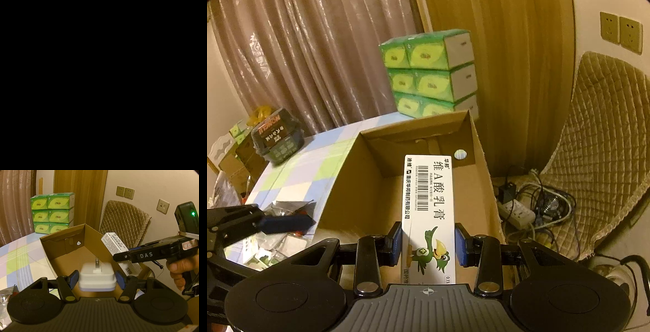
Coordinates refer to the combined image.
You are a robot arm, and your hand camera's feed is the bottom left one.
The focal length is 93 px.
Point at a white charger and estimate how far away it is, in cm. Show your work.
Pixel: (97, 277)
Endpoints: (79, 274), (115, 274)
Size in the image = 115 - 79 = 36 px
Physical size: about 5.3 cm
Distance = focal length * physical size / size in the image = 93 * 5.3 / 36 = 13.7 cm
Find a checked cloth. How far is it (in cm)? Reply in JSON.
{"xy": [18, 257], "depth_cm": 34.9}
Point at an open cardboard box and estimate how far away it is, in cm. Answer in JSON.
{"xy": [69, 249], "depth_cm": 42.3}
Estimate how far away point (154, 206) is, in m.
0.54
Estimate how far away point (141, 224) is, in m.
0.61
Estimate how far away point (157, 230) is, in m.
0.59
